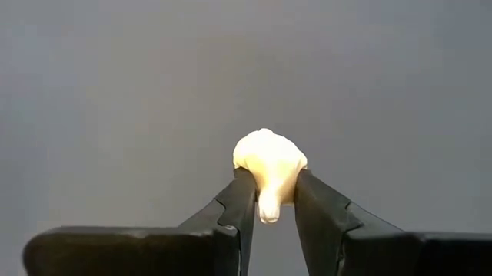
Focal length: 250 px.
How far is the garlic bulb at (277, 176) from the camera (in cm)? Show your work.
Physical size ≈ 3.3 cm
Opposite edges: (254, 131), (290, 202)
Apparent size = sqrt((290 - 254)^2 + (202 - 131)^2) = 80 px
Distance from the camera = focal length * physical size / apparent size = 250 * 3.3 / 80 = 10.3 cm
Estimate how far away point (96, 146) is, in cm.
18.0
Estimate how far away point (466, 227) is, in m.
0.188
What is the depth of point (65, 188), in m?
0.180
